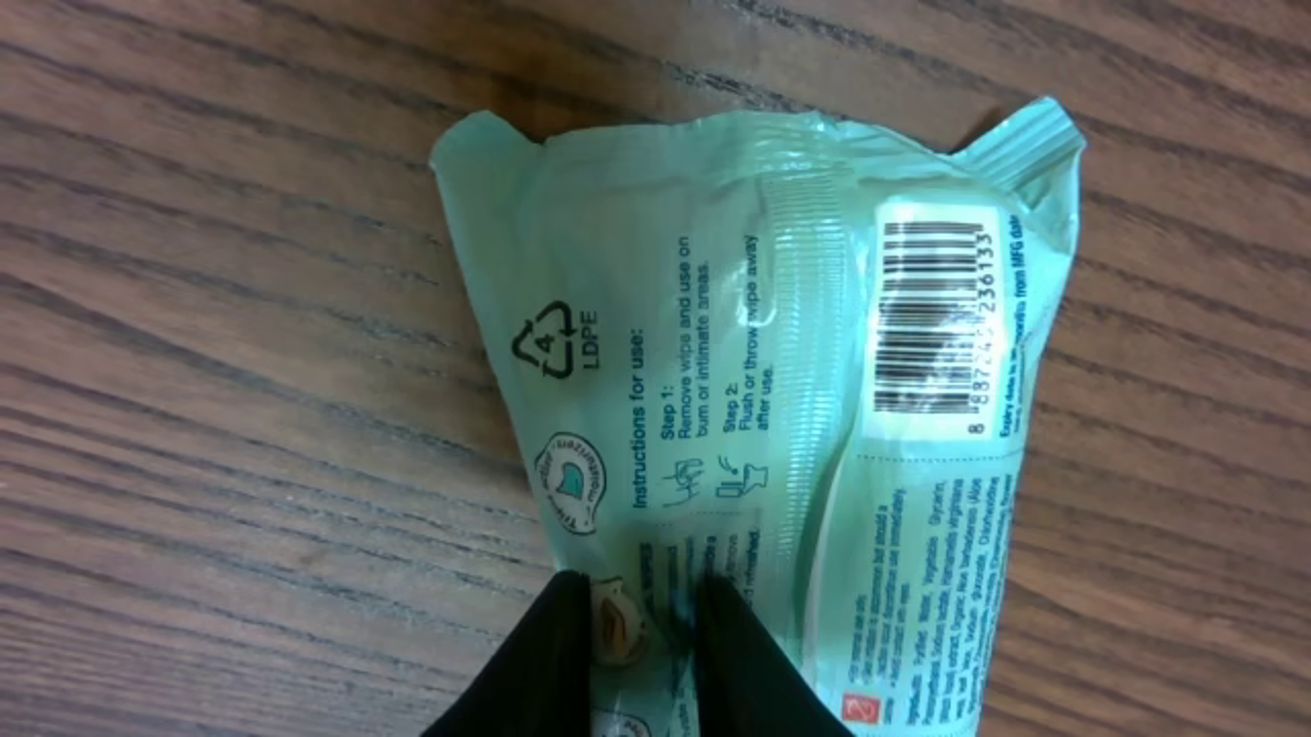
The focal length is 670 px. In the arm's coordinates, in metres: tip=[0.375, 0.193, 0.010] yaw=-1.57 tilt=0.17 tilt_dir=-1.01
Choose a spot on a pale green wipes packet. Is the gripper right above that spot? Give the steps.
Pale green wipes packet: pixel (748, 273)
Where the gripper would land: (648, 609)
Offset right in the picture ≈ 0.012 m
Offset up in the picture ≈ 0.048 m
Picture right, in the arm's axes = (cos(yaw), sin(yaw)) = (cos(-1.57), sin(-1.57)) = (0.001, -1.000)
Picture up, in the arm's axes = (-sin(yaw), cos(yaw)) = (1.000, 0.001)
Move = offset right · picture right + offset up · picture up = 0.012 · (0.001, -1.000) + 0.048 · (1.000, 0.001) = (0.048, -0.012) m
New position = tip + move = (0.375, 0.193) + (0.048, -0.012) = (0.423, 0.181) m
Length of the move = √(0.048² + (-0.012)²) = 0.049 m
Lined up (within 0.02 m)? 0.049 ≥ 0.02, so no
